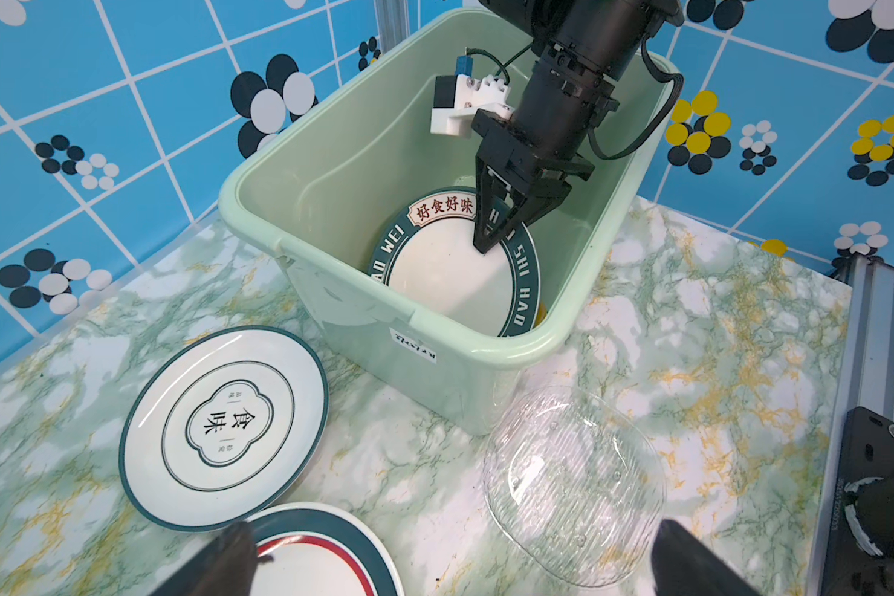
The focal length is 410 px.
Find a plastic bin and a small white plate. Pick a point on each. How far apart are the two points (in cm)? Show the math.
Plastic bin: pixel (315, 194), depth ≈ 35.3 cm
Small white plate: pixel (428, 262), depth ≈ 39.2 cm
Gap in the image plane ≈ 10.9 cm
Depth gap = 39.2 − 35.3 = 3.9 cm
Total distance = √(gap in the image plane² + depth gap²) = √(10.9² + 3.9²) = 11.6 cm
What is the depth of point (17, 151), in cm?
38.9
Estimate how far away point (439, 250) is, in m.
0.389
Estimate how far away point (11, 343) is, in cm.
44.6
